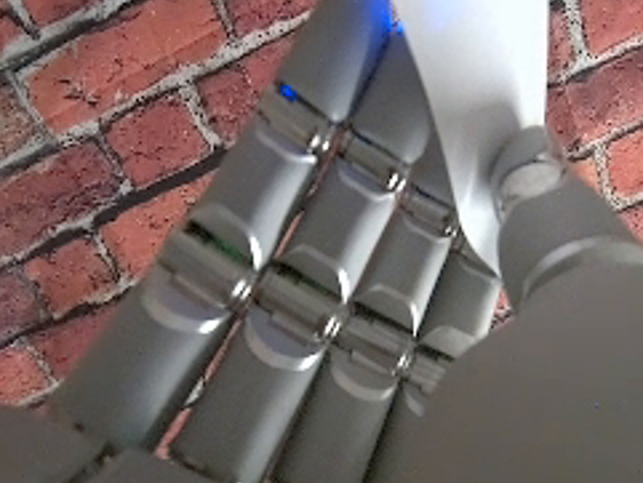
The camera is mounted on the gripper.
Looking through the camera, the spot at (596,36) is about 55.6 centimetres away.
The camera sees the spot at (185,177) at a depth of 59.7 centimetres.
From the lens, the spot at (12,361) is about 66.8 centimetres away.
In the real scene, the spot at (257,20) and the spot at (12,361) are separated by 42.3 centimetres, point to point.
As the crow flies, the spot at (185,177) to the spot at (124,49) is 10.9 centimetres.
From the look of it, the spot at (121,246) is 61.8 centimetres from the camera.
The distance between the lens and the spot at (4,233) is 62.4 centimetres.
